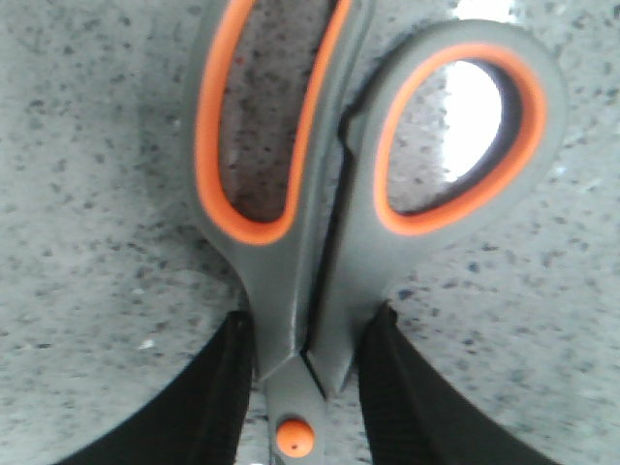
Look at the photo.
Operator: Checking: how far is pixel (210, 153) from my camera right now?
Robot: 11.1cm.
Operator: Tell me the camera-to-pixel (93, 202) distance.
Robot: 12.5cm.
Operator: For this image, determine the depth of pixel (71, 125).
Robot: 12.1cm.
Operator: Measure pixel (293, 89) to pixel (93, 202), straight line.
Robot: 6.0cm.
